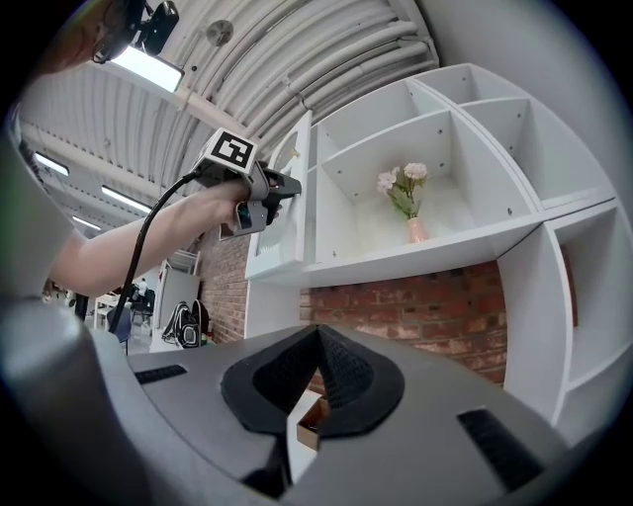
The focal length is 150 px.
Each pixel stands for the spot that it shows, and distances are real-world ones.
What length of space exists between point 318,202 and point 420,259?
0.26m

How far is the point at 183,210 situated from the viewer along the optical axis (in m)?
0.16

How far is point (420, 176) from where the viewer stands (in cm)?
31.6

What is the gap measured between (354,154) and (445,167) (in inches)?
12.43

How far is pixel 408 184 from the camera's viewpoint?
356mm

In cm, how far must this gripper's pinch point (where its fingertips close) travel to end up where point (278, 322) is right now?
47.1

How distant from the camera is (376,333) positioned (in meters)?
0.46

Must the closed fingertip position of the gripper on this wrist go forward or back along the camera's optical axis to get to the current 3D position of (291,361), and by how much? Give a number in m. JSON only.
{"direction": "back", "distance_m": 0.031}

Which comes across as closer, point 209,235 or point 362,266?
point 362,266

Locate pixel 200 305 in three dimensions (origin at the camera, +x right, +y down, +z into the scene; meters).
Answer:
(-1.024, 0.476, 1.073)

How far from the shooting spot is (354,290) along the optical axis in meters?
0.56

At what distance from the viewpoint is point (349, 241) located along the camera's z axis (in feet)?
1.51

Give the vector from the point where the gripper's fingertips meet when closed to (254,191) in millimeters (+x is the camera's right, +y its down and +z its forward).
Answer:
(-81, -139, 87)

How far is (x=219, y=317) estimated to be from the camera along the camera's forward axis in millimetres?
1272

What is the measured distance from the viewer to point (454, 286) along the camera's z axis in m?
0.35

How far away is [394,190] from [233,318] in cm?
135.3

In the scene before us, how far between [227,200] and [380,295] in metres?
0.52

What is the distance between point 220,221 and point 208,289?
80.87 inches

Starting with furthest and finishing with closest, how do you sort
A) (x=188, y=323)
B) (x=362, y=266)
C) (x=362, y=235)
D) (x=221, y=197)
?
1. (x=188, y=323)
2. (x=362, y=235)
3. (x=362, y=266)
4. (x=221, y=197)

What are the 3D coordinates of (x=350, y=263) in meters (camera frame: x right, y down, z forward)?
(0.061, 0.021, 0.267)

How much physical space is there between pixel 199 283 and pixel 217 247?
2.137ft

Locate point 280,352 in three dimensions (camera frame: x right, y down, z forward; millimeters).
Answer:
(-20, 54, 70)

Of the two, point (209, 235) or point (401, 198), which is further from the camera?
point (209, 235)

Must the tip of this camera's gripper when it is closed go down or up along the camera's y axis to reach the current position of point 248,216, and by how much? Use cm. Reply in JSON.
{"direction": "up", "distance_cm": 10.5}

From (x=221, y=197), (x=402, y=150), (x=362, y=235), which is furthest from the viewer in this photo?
(x=362, y=235)

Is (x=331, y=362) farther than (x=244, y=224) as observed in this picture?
No

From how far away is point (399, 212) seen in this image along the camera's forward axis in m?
0.47
